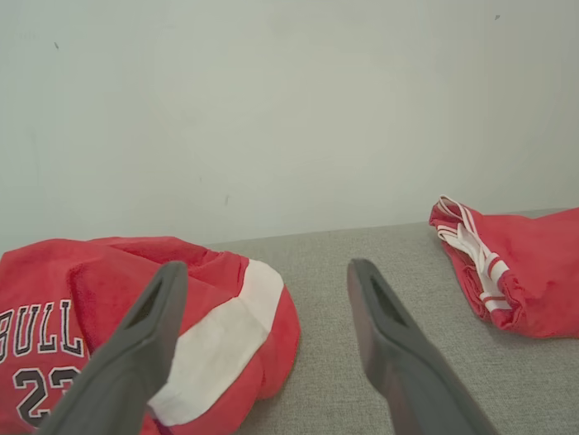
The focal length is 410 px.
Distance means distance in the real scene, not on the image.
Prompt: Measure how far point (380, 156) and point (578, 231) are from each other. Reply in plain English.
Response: A string stretched from point (380, 156) to point (578, 231) would measure 29.6 cm.

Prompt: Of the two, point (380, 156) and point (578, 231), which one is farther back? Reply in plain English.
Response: Looking at point (380, 156) and point (578, 231), the one further back is point (380, 156).

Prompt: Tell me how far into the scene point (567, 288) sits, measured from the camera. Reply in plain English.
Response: Seen from the camera, point (567, 288) lies at a depth of 26.4 cm.

